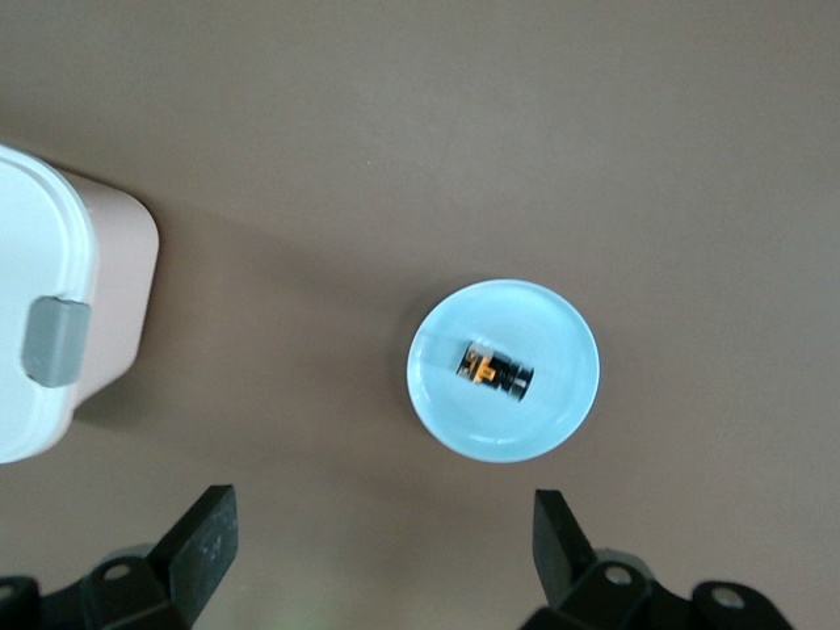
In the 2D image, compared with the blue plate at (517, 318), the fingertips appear lower.
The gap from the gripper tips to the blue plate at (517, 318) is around 34.7 cm.
